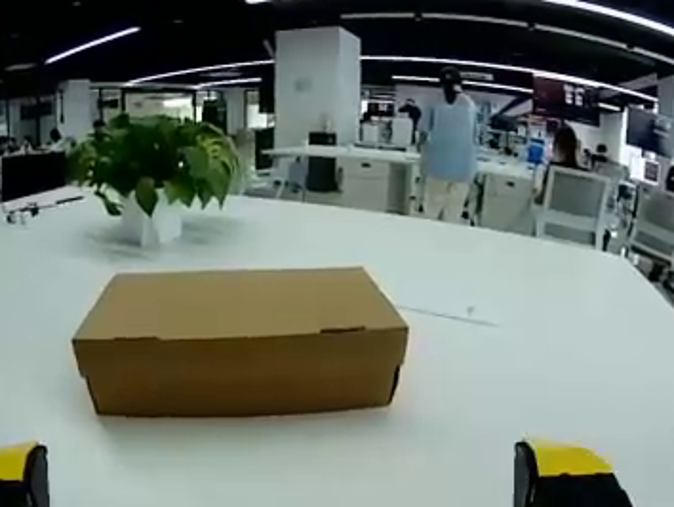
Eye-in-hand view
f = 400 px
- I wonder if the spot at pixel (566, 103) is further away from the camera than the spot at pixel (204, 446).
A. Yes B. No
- A. Yes
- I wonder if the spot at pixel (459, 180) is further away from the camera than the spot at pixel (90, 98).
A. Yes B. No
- B. No
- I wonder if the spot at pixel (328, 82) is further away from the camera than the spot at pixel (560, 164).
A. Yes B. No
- A. Yes
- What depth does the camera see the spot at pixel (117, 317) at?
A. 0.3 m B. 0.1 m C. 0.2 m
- A. 0.3 m
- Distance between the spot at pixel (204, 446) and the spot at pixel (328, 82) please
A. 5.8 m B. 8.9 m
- A. 5.8 m
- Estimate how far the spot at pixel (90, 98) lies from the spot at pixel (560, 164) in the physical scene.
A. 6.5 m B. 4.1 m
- A. 6.5 m
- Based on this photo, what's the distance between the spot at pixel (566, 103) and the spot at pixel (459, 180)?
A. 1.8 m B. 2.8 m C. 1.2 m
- C. 1.2 m
